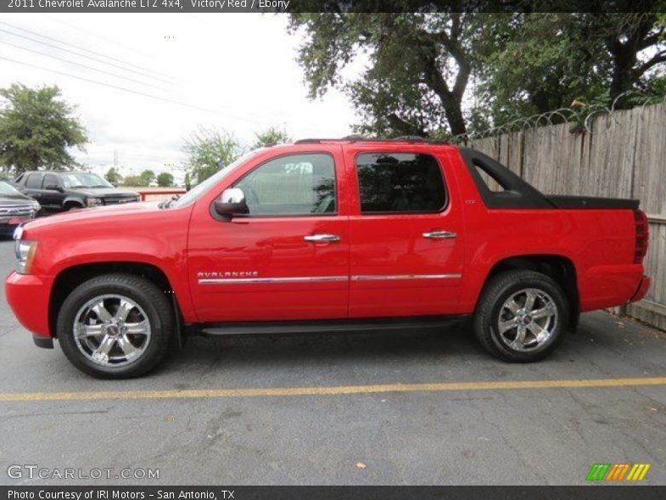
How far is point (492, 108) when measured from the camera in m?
11.1

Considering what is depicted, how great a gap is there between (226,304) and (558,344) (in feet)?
9.54

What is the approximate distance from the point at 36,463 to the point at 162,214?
1832 millimetres

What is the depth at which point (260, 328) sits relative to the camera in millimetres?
3921

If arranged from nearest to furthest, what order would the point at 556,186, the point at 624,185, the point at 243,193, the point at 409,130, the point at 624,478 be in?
the point at 624,478
the point at 243,193
the point at 624,185
the point at 556,186
the point at 409,130

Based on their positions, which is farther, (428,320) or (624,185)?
(624,185)

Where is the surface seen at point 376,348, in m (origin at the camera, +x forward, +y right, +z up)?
(4.64, 0.42, -0.95)

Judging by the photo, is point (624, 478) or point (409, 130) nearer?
point (624, 478)

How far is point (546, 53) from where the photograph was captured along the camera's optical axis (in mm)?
6996

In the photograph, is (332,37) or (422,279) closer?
(422,279)

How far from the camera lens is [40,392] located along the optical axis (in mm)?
3720

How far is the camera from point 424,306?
408 cm

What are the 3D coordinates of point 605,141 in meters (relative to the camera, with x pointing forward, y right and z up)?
(5.83, 3.30, 1.32)

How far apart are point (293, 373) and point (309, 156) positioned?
182 cm

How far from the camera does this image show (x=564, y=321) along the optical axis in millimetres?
4196

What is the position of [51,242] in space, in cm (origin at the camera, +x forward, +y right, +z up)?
(369, -215, 6)

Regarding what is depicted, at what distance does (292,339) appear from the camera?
487 cm

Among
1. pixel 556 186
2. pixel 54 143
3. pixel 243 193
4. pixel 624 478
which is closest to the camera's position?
pixel 624 478

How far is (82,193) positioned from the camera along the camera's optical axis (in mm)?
14085

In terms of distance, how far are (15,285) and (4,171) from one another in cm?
3713

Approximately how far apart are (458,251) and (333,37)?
26.4 feet

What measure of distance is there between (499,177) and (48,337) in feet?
13.0

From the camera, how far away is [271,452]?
2.91 m
